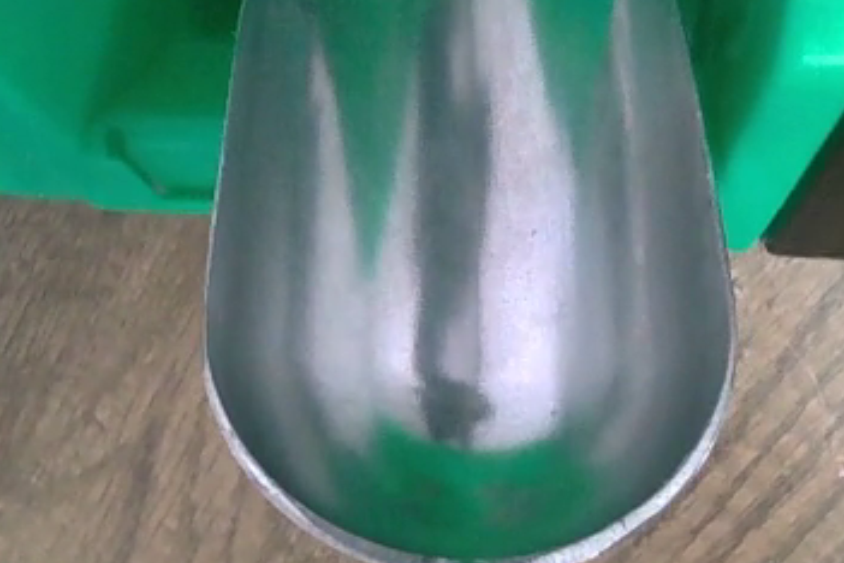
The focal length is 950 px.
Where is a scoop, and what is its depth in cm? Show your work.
Pixel: (472, 285)
Endpoints: (207, 368), (729, 368)
Apparent span = 729 - 207 = 522 px
Real span ≈ 5.6 cm
Distance = focal length * real span / apparent span = 950 * 5.6 / 522 = 10.2 cm
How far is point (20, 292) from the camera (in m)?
0.226
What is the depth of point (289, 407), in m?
0.099
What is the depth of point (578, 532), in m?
0.089
